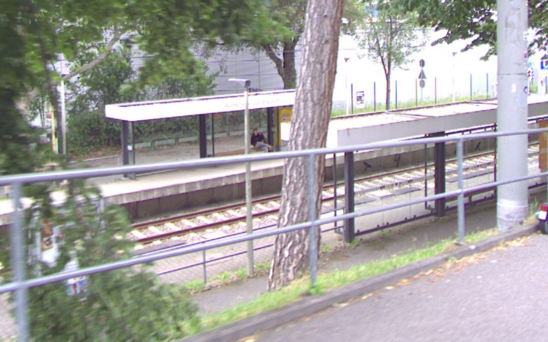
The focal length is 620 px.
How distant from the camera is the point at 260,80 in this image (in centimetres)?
4749

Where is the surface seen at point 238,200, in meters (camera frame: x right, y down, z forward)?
(-1.42, 1.09, 24.57)

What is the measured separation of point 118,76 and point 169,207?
60.1ft

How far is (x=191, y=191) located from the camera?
77.4 feet

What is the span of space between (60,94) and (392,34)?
39243 millimetres

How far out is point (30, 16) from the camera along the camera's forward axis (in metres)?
3.42

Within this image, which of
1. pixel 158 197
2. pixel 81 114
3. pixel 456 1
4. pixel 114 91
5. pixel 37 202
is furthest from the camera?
pixel 114 91

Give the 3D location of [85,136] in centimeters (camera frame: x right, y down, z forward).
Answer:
(-1056, -181, 3380)

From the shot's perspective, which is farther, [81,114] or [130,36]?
[81,114]

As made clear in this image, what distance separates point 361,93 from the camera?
157ft

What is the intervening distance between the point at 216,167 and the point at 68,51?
794 inches

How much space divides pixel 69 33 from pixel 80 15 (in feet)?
0.59

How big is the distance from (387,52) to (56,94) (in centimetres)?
4037

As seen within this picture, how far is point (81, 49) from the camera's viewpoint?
4804 mm

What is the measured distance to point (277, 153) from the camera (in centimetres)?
378

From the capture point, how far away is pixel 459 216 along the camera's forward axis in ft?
59.1

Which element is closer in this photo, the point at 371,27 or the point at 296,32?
the point at 296,32

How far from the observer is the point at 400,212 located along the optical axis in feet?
60.4

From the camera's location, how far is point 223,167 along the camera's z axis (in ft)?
81.4

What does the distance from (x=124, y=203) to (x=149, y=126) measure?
14.3 m

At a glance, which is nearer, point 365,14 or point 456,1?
point 456,1

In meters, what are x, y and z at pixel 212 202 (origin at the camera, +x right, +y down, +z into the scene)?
(-2.42, 1.13, 24.23)

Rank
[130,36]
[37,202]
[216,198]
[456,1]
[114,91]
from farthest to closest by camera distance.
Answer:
[114,91], [216,198], [37,202], [456,1], [130,36]
